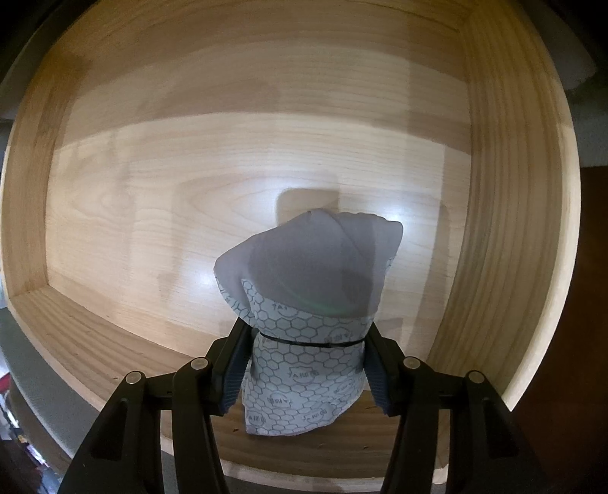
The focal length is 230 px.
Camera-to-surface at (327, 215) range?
That's 10.0 centimetres.
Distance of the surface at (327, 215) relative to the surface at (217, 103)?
Approximately 10.1 centimetres.
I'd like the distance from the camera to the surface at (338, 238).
9.8 centimetres from the camera.
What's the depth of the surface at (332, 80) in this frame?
Roughly 10.7 centimetres.
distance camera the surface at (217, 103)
11.4 centimetres.
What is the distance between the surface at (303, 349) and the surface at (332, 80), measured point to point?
It's about 14.4 centimetres.
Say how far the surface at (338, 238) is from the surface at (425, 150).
7.8 centimetres or so.
